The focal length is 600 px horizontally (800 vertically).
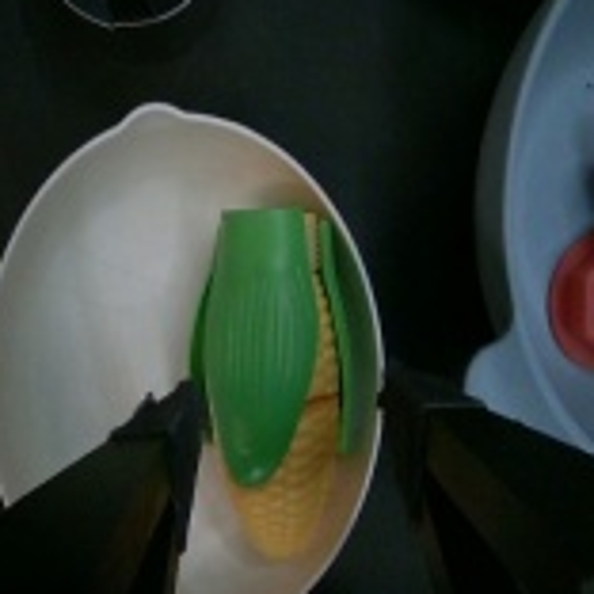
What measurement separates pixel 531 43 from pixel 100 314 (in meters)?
0.138

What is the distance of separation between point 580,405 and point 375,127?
9.5 cm

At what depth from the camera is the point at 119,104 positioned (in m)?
0.195

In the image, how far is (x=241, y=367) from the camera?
0.541ft

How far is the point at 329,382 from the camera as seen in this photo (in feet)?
0.574

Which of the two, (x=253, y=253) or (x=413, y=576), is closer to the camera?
(x=253, y=253)

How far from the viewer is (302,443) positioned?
172 millimetres

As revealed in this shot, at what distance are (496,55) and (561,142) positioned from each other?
1.21 inches

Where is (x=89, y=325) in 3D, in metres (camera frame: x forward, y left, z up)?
(0.191, 0.068, -0.007)

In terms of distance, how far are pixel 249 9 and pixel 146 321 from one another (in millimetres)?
84

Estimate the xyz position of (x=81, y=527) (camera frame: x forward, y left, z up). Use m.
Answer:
(0.082, 0.031, -0.024)

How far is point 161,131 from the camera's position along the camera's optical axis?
17.7 cm

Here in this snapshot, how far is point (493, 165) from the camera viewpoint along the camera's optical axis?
0.163 m

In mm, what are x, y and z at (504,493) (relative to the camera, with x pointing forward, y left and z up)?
(89, -31, -22)

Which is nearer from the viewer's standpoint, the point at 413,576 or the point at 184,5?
the point at 184,5

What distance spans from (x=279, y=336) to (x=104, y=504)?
0.268 feet

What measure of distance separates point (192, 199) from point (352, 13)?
0.233ft

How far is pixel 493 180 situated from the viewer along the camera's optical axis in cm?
16.2

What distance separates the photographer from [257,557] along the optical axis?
191 millimetres

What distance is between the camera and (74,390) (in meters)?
0.189
